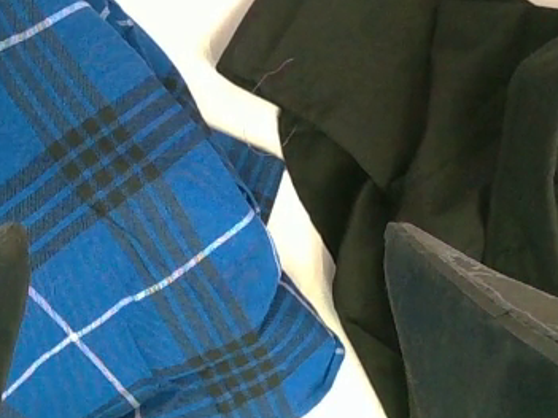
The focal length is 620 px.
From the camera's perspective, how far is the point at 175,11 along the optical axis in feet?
1.20

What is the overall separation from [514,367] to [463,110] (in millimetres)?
284

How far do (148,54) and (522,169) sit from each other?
0.19 m

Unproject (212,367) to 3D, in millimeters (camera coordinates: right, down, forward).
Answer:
(-33, 78, 309)

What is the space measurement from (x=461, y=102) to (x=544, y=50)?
75 mm

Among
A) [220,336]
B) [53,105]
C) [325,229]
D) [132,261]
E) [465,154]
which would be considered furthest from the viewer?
[325,229]

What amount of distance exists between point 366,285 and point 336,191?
59 mm

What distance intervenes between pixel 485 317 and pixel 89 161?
20.1cm

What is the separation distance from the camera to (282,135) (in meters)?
0.38

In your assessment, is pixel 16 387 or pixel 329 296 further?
pixel 329 296

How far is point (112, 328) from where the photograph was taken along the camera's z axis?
0.944 feet

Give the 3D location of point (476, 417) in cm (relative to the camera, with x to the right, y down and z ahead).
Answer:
(3.1, 3.3, 10.5)

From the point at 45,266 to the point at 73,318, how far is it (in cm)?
3.3

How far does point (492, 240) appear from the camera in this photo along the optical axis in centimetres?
32.2

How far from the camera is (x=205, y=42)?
1.214 ft

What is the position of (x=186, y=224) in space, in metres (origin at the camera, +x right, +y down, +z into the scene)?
(-0.043, 0.007, 0.288)

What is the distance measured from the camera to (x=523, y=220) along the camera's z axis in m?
0.29

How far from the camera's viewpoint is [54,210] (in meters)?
0.25

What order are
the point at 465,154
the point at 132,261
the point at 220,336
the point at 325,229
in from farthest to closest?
1. the point at 325,229
2. the point at 465,154
3. the point at 220,336
4. the point at 132,261

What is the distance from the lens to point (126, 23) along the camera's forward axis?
1.029 ft

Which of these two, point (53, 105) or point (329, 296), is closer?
point (53, 105)

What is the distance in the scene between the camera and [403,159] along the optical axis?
1.174 ft

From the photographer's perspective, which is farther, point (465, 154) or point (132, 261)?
point (465, 154)
